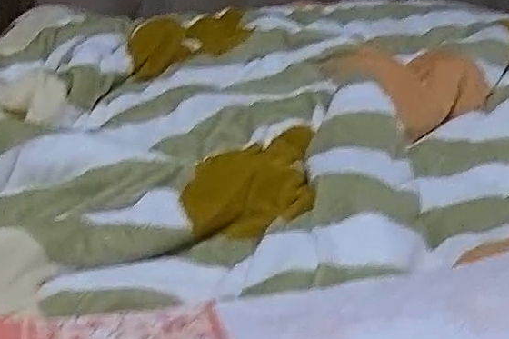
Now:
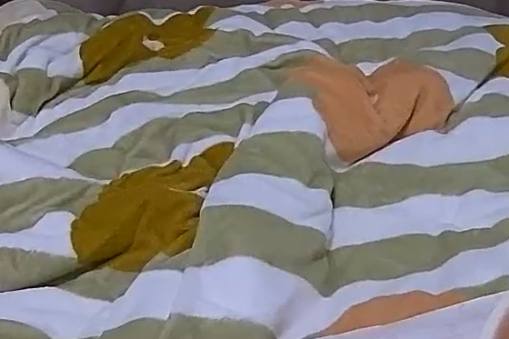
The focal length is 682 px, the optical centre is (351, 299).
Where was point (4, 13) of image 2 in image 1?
[32, 18]
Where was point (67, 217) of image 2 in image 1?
[171, 194]
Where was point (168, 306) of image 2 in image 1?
[312, 259]
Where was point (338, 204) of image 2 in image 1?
[416, 174]
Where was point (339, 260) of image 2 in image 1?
[432, 220]
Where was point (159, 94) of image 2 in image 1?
[217, 87]
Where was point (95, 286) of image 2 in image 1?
[212, 255]
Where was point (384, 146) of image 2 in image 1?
[439, 125]
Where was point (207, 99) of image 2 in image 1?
[266, 90]
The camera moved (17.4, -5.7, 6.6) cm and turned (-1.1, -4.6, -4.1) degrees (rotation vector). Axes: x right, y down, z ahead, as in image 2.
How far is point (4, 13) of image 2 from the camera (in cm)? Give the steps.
Same point in image 1: (32, 18)
Lens distortion: too large to triangulate
Depth: about 104.8 cm
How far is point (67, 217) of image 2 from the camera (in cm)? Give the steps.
Same point in image 1: (171, 194)
Lens distortion: too large to triangulate
Depth: about 68.8 cm
